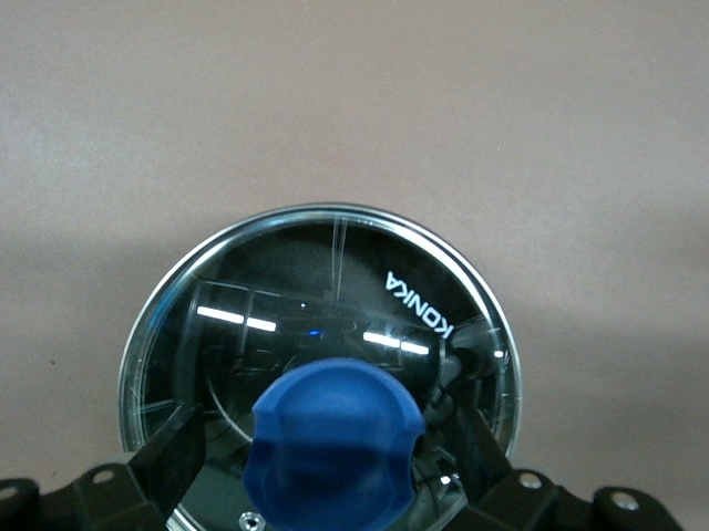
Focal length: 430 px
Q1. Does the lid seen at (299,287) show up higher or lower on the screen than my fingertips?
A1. higher

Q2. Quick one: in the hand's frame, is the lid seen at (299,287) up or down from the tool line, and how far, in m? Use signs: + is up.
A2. 0.053

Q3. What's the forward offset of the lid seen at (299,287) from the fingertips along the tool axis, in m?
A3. 0.029

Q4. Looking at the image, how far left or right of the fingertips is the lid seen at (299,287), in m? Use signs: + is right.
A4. -0.015

